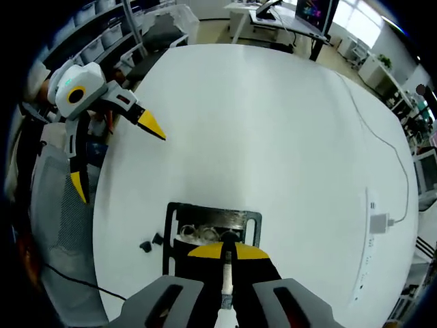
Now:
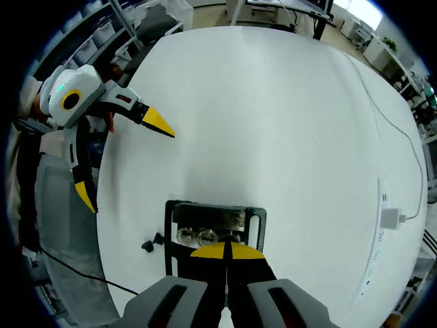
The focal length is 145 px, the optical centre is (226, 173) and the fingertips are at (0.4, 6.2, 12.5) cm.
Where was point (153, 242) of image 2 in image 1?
[152, 242]
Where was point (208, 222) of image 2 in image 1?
[209, 220]
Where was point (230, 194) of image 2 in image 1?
[225, 198]
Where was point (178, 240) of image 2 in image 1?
[181, 237]
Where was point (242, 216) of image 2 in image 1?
[241, 215]
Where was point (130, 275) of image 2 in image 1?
[125, 277]
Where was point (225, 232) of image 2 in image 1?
[226, 229]
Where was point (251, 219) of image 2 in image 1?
[248, 222]
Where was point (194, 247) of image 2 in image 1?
[196, 244]
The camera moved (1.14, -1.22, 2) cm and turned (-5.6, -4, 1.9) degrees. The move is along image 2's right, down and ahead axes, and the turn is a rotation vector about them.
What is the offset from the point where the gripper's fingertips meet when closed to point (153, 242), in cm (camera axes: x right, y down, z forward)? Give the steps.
Same point in image 1: (152, 242)
Lens distortion: significant, but it mostly cancels in the depth
Without the rotation = (152, 242) rotated by (5.6, 4, -1.9) degrees = (169, 226)
Parallax in x = 169 - 153 = 16 px
Pixels from centre = 169 - 226 = -57 px
Depth = (focal length * move right - pixels from centre * move ahead) / parallax = (145 * 1.14 - (-57) * 2) / 16 = (165.3 - (-114)) / 16 = 279.3 / 16 = 17.5 cm
Right of the camera ≈ -10.6 cm
Down from the camera ≈ 9.9 cm
Offset = (right, down, depth) - fingertips = (-10.6, 9.9, 17.5) - (0.4, 6.2, 12.5) = (-11.0, 3.7, 5.0) cm
If I closed now, would that point be between the fingertips? no
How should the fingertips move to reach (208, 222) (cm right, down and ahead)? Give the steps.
Same point in image 1: (209, 220)
Lens distortion: small
Without the rotation = (209, 220) rotated by (5.6, 4, -1.9) degrees = (221, 205)
Parallax in y = 205 - 222 = -17 px
Pixels from centre = 205 - 173 = 32 px
Depth = (focal length * move down - pixels from centre * move ahead) / parallax = (145 * (-1.22) - 32 * 2) / (-17) = (-176.9 - 64) / (-17) = -240.9 / (-17) = 14.2 cm
Right of the camera ≈ -1.8 cm
Down from the camera ≈ 5.0 cm
Offset = (right, down, depth) - fingertips = (-1.8, 5.0, 14.2) - (0.4, 6.2, 12.5) = (-2.2, -1.2, 1.7) cm
If I closed now, would that point be between the fingertips? no
